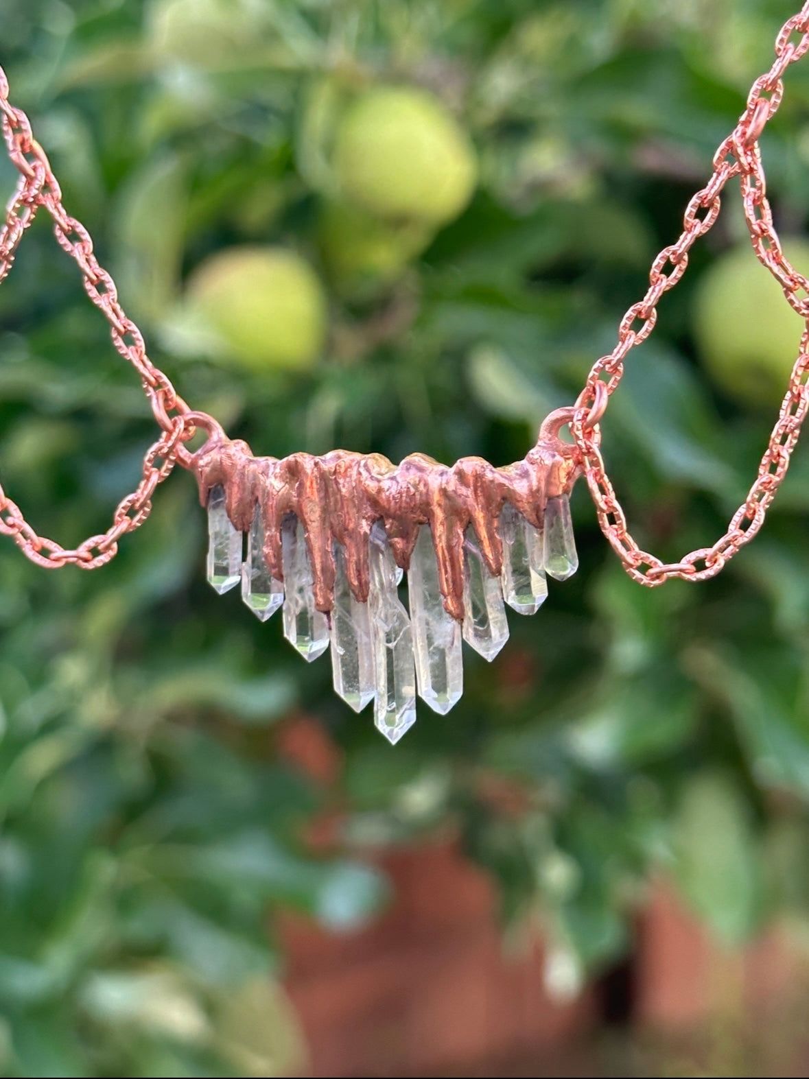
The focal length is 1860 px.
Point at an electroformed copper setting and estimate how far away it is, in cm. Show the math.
Position in the image: (385, 500)
Endpoints: (204, 503), (569, 490)
Size in the image = √((569 - 204)² + (503 - 490)²) = 365 px
Physical size ≈ 4.7 cm
Depth = focal length × physical size / size in the image = 1860 × 4.7 / 365 = 24.0 cm
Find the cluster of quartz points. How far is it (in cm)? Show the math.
Position in the image: (383, 623)
Endpoints: (208, 581), (541, 603)
Size in the image = √((541 - 208)² + (603 - 581)²) = 334 px
Physical size ≈ 4.3 cm
Depth = focal length × physical size / size in the image = 1860 × 4.3 / 334 = 23.9 cm
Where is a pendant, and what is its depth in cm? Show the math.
Position in the image: (382, 542)
Endpoints: (210, 548), (576, 564)
Size in the image = √((576 - 210)² + (564 - 548)²) = 366 px
Physical size ≈ 4.7 cm
Depth = focal length × physical size / size in the image = 1860 × 4.7 / 366 = 23.9 cm
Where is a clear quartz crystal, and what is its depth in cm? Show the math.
Position in the image: (390, 643)
Endpoints: (379, 525), (398, 738)
Size in the image = √((398 - 379)² + (738 - 525)²) = 214 px
Physical size ≈ 2.8 cm
Depth = focal length × physical size / size in the image = 1860 × 2.8 / 214 = 24.3 cm
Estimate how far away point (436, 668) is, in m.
0.24
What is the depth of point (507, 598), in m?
0.24
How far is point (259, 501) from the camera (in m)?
0.24
